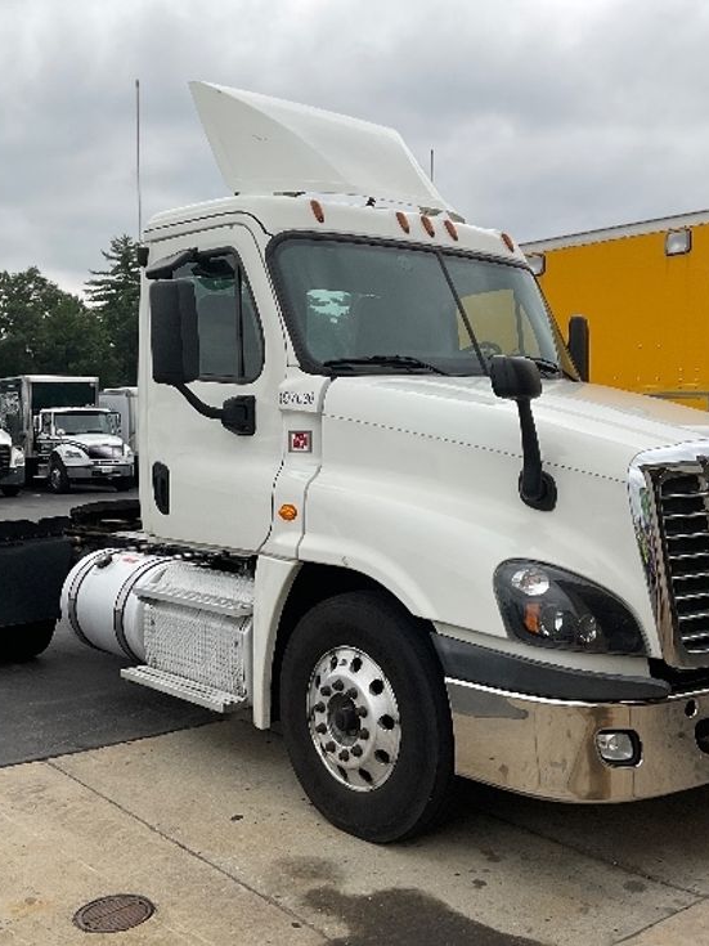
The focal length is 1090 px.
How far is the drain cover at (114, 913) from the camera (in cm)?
375.8
